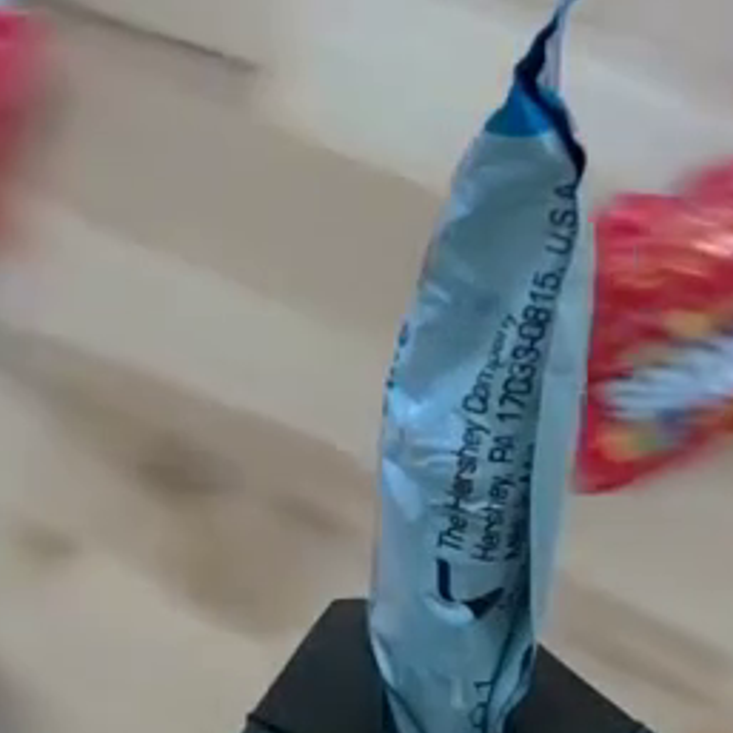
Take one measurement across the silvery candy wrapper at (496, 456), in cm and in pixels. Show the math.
Real size ≈ 1.7 cm
Endpoints: (379, 439), (568, 467)
Apparent size = √((568 - 379)² + (467 - 439)²) = 191 px
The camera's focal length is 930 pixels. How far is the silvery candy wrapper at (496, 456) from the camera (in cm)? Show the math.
Depth = focal length · real size / apparent size = 930 · 1.7 / 191 = 8.3 cm
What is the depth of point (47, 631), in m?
0.280
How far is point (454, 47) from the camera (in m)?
0.237
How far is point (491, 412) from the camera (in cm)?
8.0
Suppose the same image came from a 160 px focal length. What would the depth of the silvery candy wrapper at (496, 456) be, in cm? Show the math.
Depth = focal length · real size / apparent size = 160 · 1.7 / 191 = 1.4 cm
